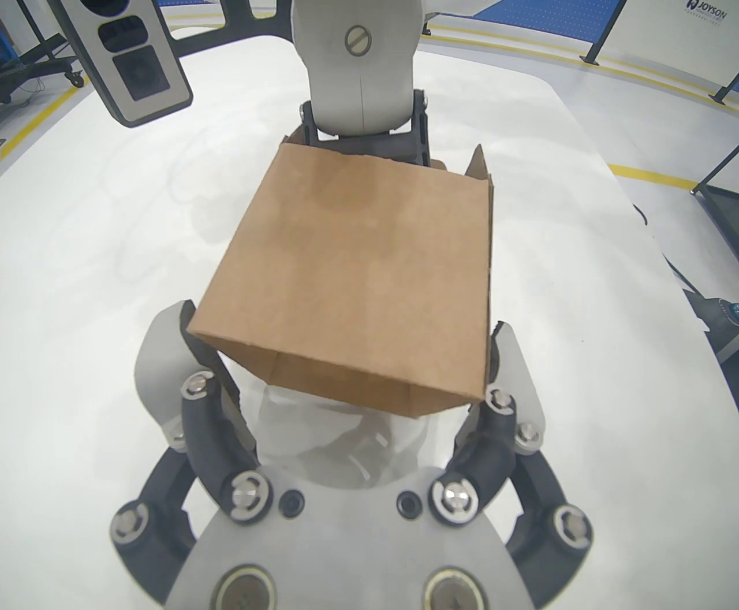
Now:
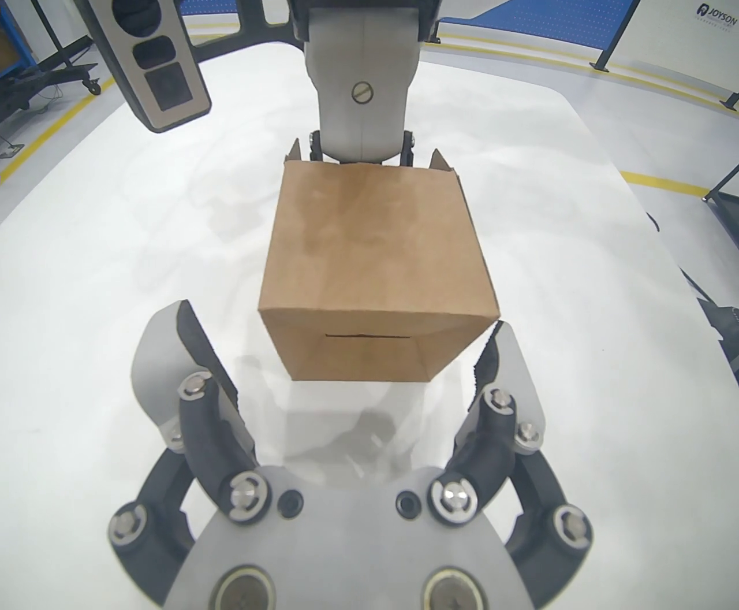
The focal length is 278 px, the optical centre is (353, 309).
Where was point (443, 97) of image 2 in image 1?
[434, 89]
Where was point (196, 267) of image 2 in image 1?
[179, 265]
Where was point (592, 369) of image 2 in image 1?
[583, 364]
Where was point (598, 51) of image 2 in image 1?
[588, 44]
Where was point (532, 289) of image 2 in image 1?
[523, 284]
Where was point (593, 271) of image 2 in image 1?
[584, 265]
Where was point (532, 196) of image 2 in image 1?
[523, 190]
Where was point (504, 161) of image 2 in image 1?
[495, 154]
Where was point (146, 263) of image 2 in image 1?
[127, 261]
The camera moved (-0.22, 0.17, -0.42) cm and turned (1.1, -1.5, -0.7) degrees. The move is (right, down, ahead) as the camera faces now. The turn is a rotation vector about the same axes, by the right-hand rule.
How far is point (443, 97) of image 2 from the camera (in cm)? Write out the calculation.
Same point in image 1: (434, 89)
Lens distortion: too large to triangulate
Depth by eye ≈ 35.9 cm
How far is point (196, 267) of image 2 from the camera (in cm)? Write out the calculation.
Same point in image 1: (179, 265)
Lens distortion: small
Corrected for the turn = (179, 265) rotated by (-1.1, 1.5, 0.7) degrees = (190, 269)
Parallax in x = 190 − 196 = -6 px, too small to triangulate
Depth by eye ≈ 19.1 cm
